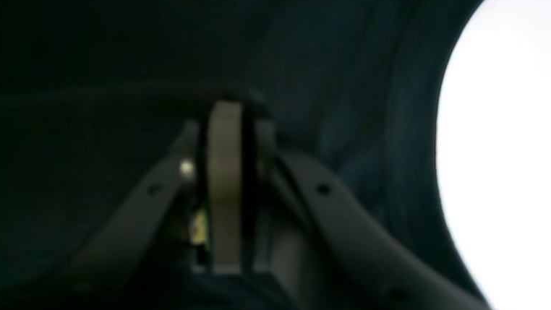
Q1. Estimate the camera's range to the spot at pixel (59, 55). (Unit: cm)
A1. approximately 16.0 cm

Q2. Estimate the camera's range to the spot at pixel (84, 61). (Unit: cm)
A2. approximately 16.1 cm

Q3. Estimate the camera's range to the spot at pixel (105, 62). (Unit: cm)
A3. approximately 16.2 cm

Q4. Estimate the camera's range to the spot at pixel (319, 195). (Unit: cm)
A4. approximately 8.1 cm

